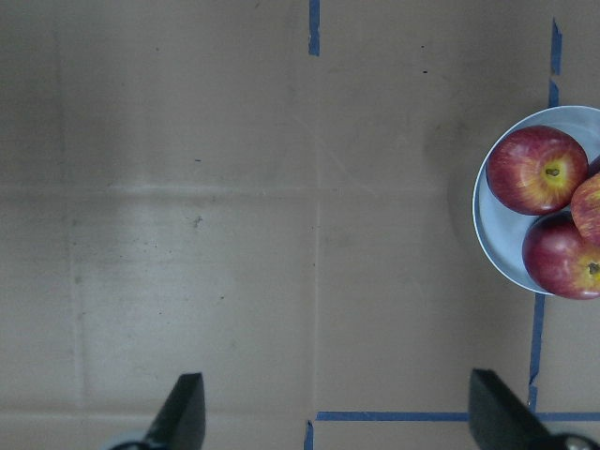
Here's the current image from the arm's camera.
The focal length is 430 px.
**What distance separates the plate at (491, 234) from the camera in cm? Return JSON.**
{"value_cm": 42.9}

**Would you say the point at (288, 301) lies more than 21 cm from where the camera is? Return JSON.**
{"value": true}

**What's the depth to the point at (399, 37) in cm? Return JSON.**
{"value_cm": 41.6}

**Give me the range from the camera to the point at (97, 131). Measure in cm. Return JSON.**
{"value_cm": 42.4}

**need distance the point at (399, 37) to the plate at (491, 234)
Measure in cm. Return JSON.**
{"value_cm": 21.2}

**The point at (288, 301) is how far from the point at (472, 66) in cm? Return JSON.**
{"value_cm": 29.5}

